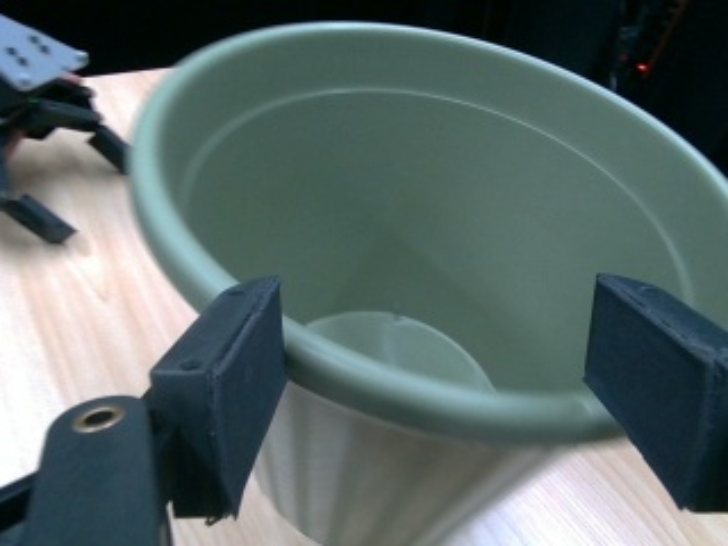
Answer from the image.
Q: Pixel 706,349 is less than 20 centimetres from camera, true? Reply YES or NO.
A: YES
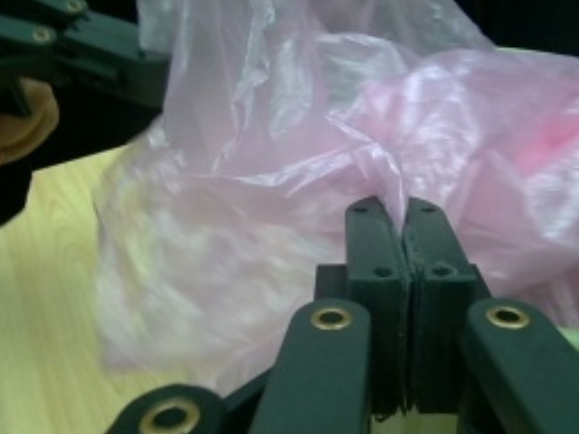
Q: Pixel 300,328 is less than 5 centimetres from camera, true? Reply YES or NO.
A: NO
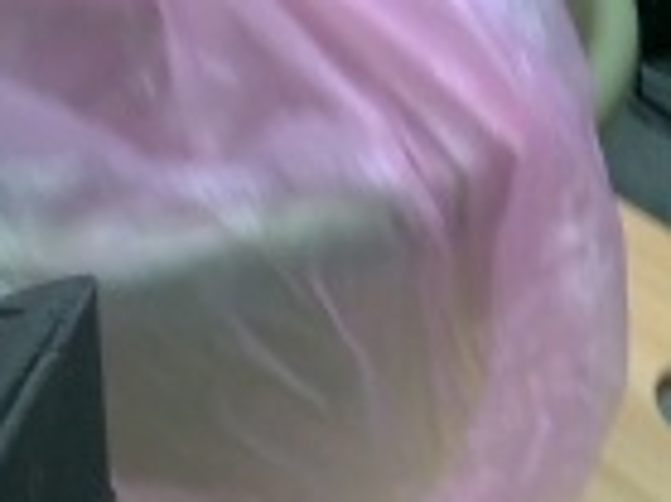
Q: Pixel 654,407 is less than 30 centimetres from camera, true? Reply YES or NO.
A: NO
